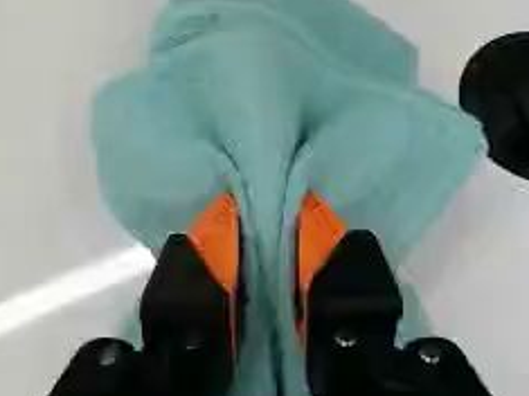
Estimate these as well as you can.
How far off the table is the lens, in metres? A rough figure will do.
0.27 meters.
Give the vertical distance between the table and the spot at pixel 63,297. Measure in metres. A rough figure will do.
0.00 meters.
